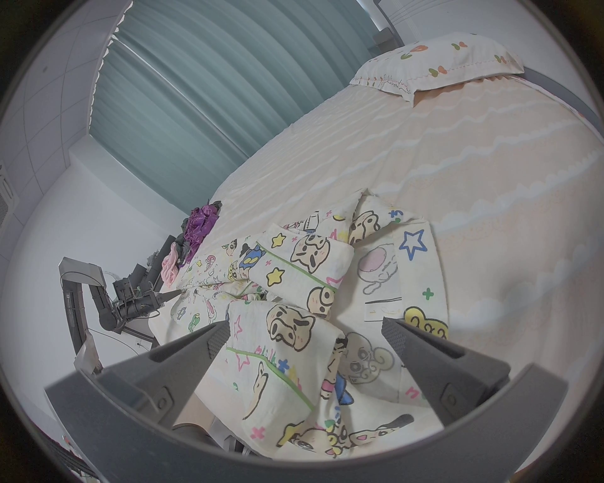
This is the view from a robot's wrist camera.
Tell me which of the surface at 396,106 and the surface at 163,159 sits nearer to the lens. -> surface at 396,106
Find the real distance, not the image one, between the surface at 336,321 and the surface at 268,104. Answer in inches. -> 64.7
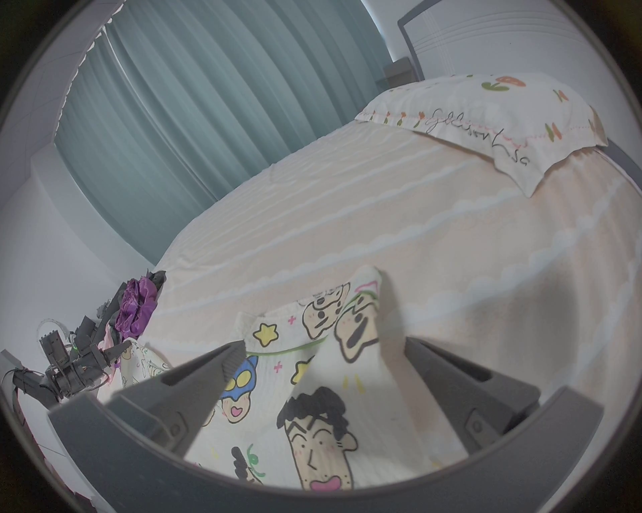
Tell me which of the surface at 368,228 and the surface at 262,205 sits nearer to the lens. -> surface at 368,228
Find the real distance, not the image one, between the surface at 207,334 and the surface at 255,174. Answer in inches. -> 50.7
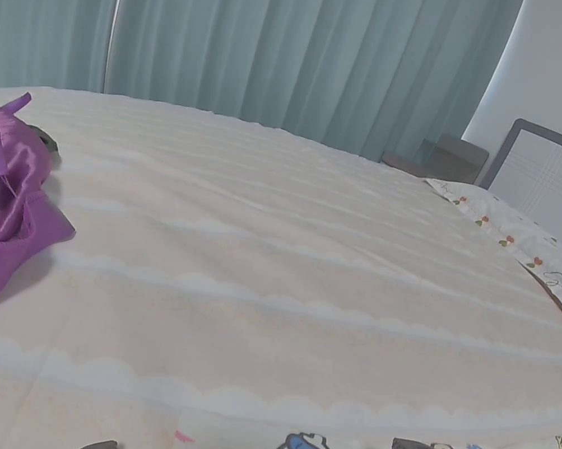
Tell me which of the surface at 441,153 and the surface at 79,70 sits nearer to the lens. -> surface at 79,70
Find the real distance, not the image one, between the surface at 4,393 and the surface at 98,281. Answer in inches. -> 3.1
